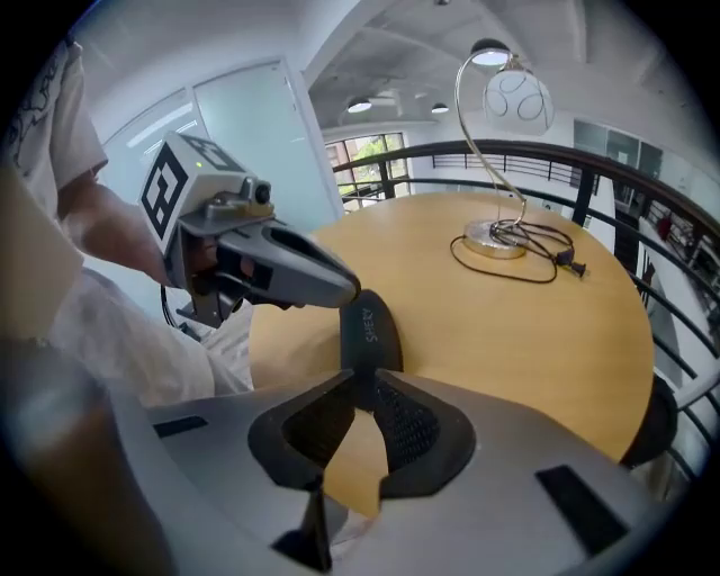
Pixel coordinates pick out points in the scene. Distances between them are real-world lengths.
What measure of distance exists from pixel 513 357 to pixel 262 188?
32.3 cm

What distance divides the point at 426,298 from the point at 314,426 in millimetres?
247

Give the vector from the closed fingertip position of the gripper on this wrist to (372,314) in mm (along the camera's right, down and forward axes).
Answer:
(20, -20, 97)

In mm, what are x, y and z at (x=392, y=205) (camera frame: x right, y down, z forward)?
(128, -350, 684)

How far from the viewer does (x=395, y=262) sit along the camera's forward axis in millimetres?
364

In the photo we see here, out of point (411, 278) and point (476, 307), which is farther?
point (411, 278)

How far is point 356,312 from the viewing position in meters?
0.207

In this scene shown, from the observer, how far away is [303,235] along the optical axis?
15.0 cm

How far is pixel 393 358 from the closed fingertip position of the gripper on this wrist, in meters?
0.077

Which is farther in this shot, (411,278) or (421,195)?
(421,195)

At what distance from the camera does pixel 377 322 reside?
196 mm

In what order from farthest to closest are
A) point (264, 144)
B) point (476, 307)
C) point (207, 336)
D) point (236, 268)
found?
point (207, 336)
point (264, 144)
point (476, 307)
point (236, 268)

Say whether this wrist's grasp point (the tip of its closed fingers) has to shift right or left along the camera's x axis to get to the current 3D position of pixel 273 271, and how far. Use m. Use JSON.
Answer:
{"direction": "left", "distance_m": 0.049}

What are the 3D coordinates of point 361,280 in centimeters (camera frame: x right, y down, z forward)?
(-0.1, -1.2, 34.7)

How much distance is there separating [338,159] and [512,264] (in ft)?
16.774

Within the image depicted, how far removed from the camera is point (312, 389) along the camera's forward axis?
72mm

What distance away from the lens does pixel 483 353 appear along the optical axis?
0.582ft

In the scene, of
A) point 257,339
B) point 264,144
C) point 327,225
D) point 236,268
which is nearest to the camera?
point 236,268

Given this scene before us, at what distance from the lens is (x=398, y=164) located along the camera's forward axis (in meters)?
4.518

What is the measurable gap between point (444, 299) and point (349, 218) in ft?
1.808

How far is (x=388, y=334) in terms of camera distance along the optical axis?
0.188 metres

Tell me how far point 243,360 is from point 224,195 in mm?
1546

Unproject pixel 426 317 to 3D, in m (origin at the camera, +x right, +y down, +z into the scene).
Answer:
(0.096, 0.046, 0.242)

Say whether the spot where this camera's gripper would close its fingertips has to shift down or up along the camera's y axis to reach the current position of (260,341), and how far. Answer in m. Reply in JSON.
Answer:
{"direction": "down", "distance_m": 0.052}

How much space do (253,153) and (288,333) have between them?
184.9 centimetres

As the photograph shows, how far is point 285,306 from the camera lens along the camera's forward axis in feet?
0.581

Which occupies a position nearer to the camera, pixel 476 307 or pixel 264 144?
pixel 476 307
